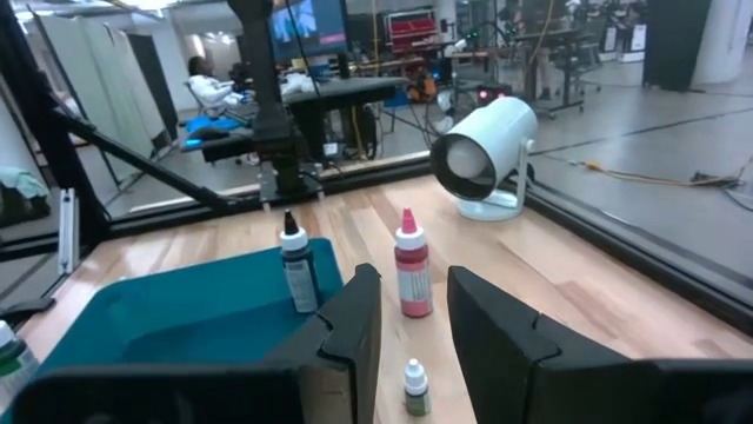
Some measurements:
With respect to the gripper, is the tiny bottle @ (19, 364) located on the left or on the right?
Left
How far does the pink-capped bottle @ (412, 249) sit from the gripper fingertips? In cm, please.
26.3 cm
how far is the tiny bottle @ (19, 364) in front of gripper along the direction its pointing
In cm, please.
15.7 cm
